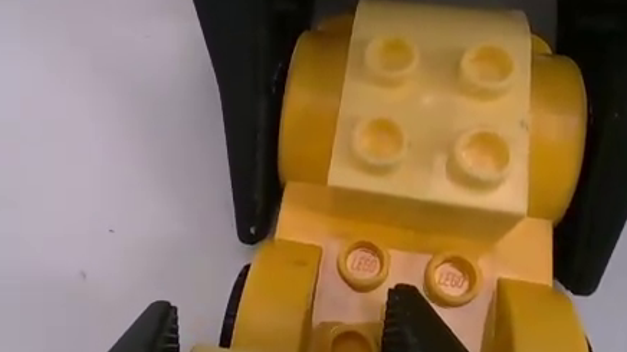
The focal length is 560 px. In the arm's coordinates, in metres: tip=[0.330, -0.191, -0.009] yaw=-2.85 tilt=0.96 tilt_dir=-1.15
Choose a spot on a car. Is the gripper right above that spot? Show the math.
Car: pixel (432, 104)
Spot straight below the gripper: (265, 328)
Error right in the picture ≈ 0.032 m
Error up in the picture ≈ 0.034 m
Picture right, in the arm's axes = (cos(yaw), sin(yaw)) = (cos(-2.85), sin(-2.85)) = (-0.958, -0.287)
Picture up, in the arm's axes = (-sin(yaw), cos(yaw)) = (0.287, -0.958)
Move = error right × picture right + error up × picture up = 0.032 × (-0.958, -0.287) + 0.034 × (0.287, -0.958) = (-0.021, -0.042) m
New position = tip + move = (0.330, -0.191) + (-0.021, -0.042) = (0.309, -0.233) m
Length of the move = √((-0.021)² + (-0.042)²) = 0.047 m
Lined up (within 0.02 m)? 0.047 ≥ 0.02, so no
